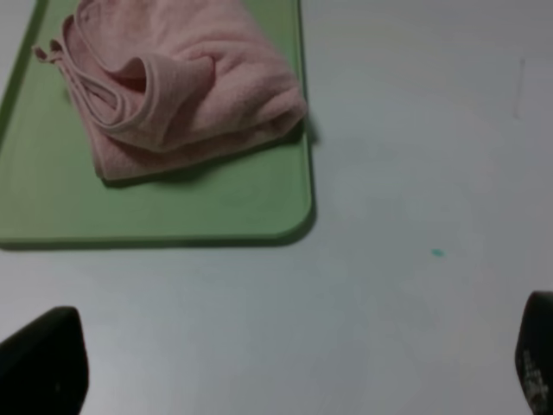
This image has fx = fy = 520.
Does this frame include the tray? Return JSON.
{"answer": true}
